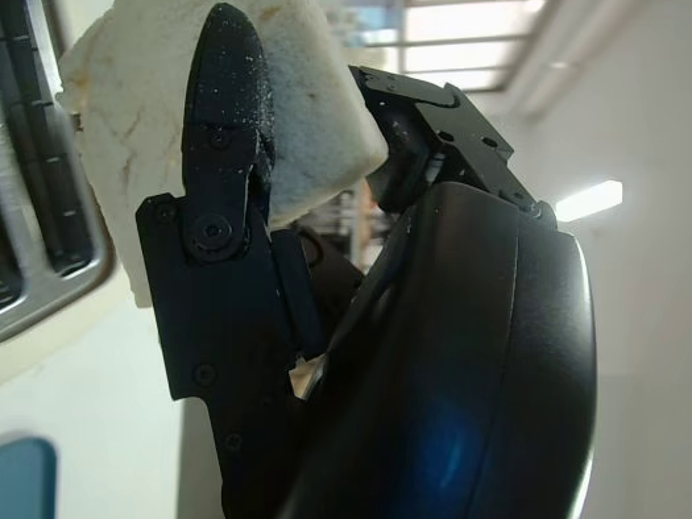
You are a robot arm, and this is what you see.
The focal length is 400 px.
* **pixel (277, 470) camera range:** 7.2 cm
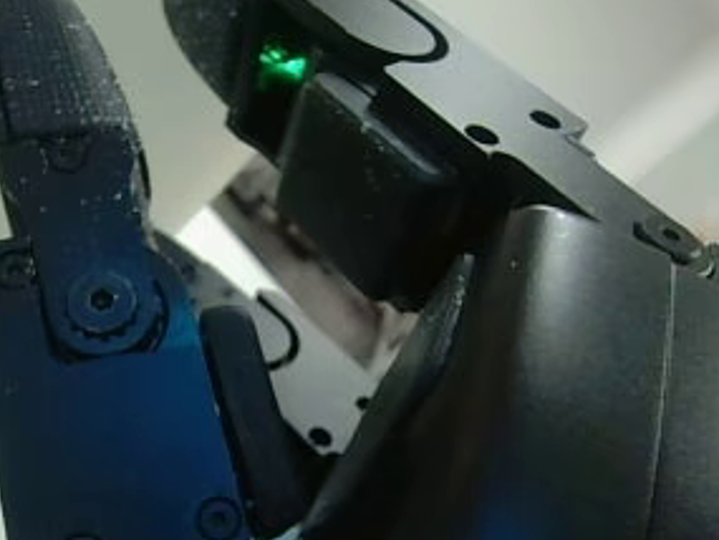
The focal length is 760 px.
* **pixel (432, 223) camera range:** 9.4 cm
